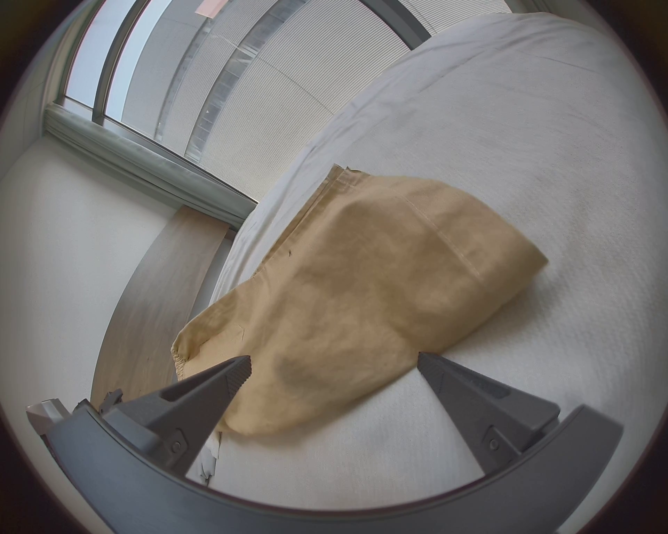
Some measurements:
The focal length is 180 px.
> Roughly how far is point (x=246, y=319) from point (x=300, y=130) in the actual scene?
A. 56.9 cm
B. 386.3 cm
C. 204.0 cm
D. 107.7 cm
D.
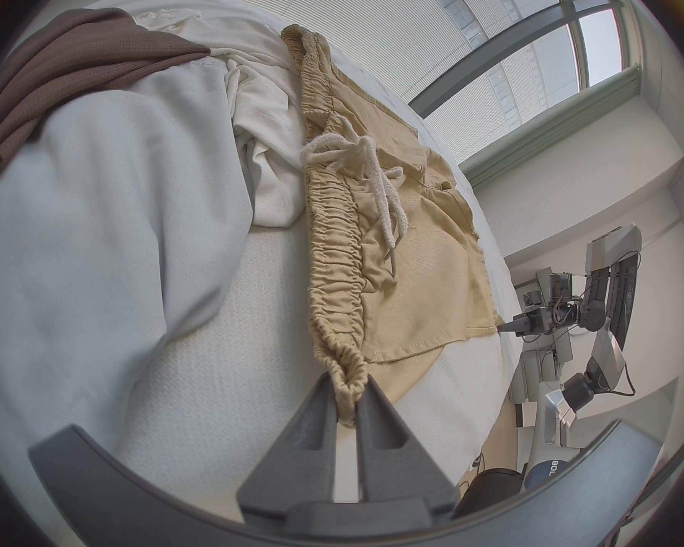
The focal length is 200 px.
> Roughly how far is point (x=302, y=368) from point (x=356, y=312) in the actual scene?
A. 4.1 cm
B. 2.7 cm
A.
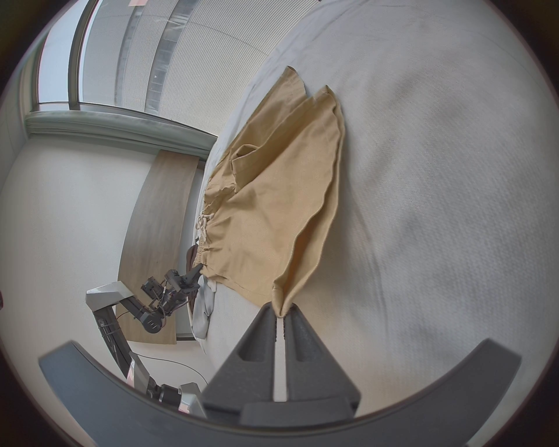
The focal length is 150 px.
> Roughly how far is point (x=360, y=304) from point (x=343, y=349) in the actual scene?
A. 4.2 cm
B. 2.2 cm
A.
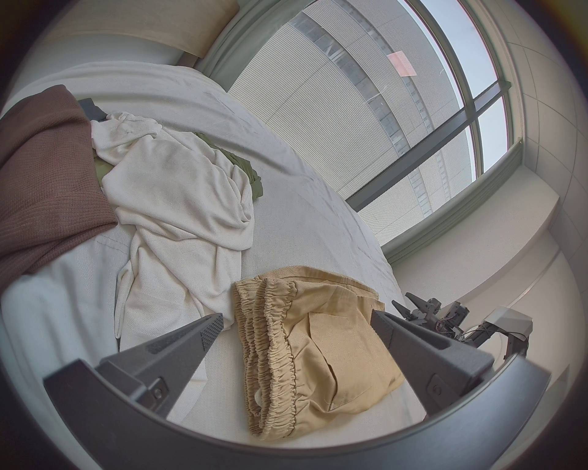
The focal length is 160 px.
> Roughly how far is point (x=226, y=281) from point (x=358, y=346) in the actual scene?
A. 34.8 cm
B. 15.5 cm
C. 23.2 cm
C.
